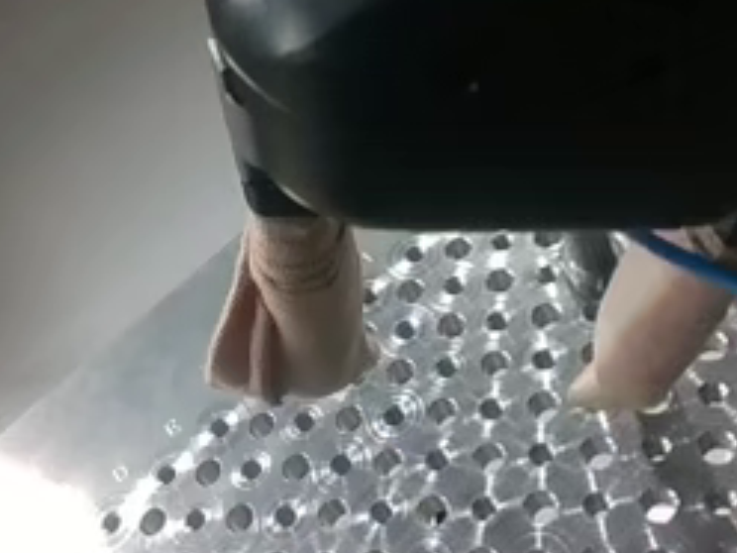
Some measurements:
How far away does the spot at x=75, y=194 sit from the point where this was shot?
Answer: 1.580 meters.
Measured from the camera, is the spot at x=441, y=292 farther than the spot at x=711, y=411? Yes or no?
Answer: Yes.
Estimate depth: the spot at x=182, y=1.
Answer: 1.815 meters.
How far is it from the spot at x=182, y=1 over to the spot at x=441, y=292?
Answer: 1.679 meters.
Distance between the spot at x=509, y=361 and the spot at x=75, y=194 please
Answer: 1.445 meters.
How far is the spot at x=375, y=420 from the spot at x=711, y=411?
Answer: 0.090 meters.
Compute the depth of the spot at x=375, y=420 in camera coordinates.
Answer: 0.252 meters.
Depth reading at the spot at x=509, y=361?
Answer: 0.247 meters.
